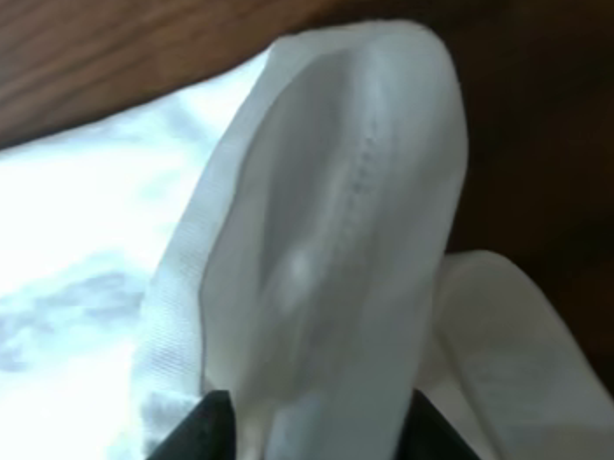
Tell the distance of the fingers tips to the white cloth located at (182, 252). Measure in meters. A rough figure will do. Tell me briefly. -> The distance from the fingertips to the white cloth located at (182, 252) is 0.05 meters.
